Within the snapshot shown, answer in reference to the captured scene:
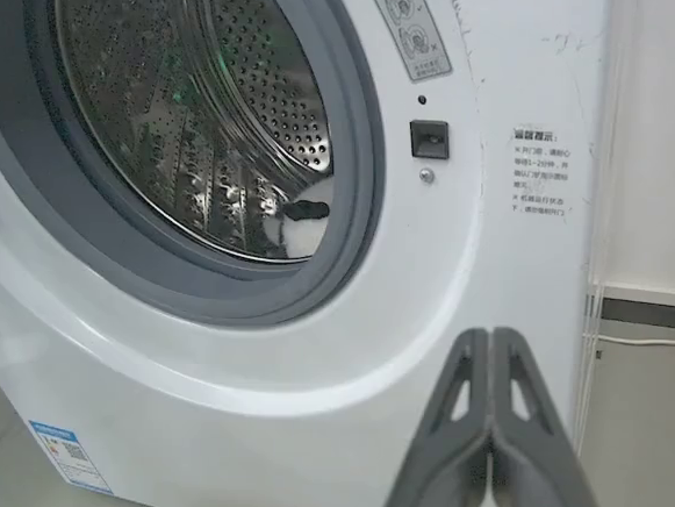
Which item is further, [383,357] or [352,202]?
[383,357]

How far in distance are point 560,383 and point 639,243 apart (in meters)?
0.570

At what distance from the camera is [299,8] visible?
13.07 inches

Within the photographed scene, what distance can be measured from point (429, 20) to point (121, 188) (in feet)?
1.238

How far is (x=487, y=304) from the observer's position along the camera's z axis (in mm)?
345

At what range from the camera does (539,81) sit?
27.1cm

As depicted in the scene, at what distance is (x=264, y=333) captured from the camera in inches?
19.27

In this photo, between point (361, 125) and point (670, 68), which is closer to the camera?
point (361, 125)

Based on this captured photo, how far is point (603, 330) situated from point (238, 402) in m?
0.615

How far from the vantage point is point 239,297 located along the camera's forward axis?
19.16 inches

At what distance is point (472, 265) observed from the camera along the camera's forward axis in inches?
13.28

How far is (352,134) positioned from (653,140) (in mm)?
575

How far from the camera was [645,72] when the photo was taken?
704 millimetres

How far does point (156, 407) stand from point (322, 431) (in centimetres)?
18.2

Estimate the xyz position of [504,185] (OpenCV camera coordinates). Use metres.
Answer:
(0.090, -0.038, 0.304)

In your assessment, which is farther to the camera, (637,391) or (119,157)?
(637,391)

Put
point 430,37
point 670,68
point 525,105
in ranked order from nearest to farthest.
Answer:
point 525,105 → point 430,37 → point 670,68

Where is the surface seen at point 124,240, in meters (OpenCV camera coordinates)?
(-0.181, -0.010, 0.559)

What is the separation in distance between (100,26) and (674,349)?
0.825 meters

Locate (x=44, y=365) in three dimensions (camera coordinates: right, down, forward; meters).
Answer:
(-0.283, 0.113, 0.630)

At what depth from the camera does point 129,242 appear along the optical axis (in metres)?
0.560

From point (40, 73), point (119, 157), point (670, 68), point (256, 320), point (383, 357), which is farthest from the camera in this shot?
point (670, 68)

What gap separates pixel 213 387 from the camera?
21.56 inches
